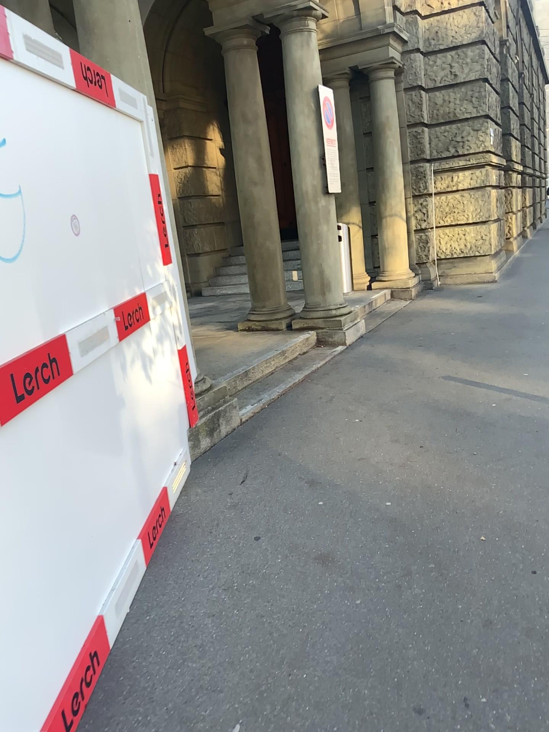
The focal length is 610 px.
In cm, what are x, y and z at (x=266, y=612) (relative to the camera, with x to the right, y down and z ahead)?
(-3, 95, 227)

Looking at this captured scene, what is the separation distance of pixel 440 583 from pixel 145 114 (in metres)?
2.85

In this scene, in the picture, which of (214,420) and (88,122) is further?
(214,420)

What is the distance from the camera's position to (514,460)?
10.8 ft

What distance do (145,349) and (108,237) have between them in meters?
0.63

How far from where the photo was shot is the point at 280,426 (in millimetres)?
4168

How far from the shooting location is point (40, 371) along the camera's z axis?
1.86 metres

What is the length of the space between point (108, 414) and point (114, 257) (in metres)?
0.71

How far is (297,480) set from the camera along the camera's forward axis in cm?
333

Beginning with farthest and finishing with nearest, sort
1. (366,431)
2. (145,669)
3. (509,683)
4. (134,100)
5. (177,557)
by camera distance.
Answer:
(366,431)
(134,100)
(177,557)
(145,669)
(509,683)

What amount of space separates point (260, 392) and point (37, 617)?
320cm

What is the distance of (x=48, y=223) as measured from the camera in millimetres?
2020

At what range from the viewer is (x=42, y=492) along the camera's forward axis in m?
1.83

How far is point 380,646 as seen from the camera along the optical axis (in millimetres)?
2041

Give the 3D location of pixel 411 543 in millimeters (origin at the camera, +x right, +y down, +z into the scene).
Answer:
(597, 798, 2617)

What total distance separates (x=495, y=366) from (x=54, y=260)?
383cm

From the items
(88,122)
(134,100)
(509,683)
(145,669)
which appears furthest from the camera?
(134,100)

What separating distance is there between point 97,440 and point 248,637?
2.97 ft

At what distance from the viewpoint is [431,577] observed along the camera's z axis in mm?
2371

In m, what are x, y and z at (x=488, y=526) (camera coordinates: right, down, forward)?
(0.95, 0.74, 2.68)

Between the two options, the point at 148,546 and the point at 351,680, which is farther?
the point at 148,546

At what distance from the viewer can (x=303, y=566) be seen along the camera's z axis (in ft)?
8.33

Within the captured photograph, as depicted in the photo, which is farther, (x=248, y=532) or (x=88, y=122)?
(x=248, y=532)
